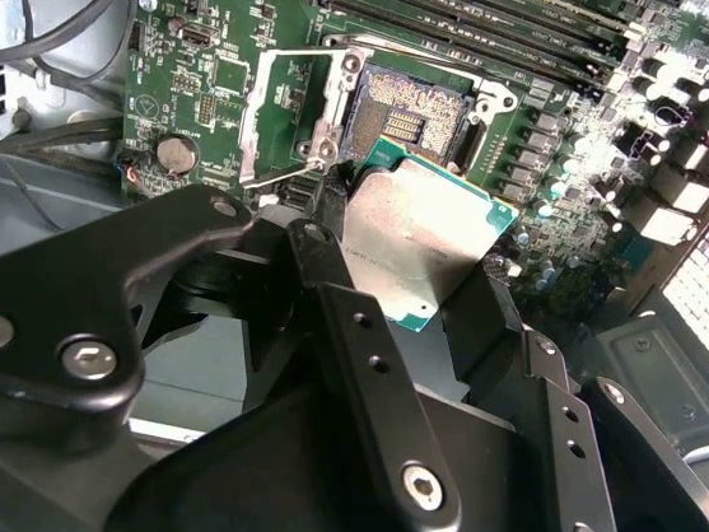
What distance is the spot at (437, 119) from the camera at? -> Roughly 26.2 cm
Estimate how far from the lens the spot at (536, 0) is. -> Roughly 22.9 cm
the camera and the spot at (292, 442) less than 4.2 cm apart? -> Nope
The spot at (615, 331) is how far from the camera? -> Roughly 27.5 cm
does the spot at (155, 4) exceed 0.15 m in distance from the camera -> Yep
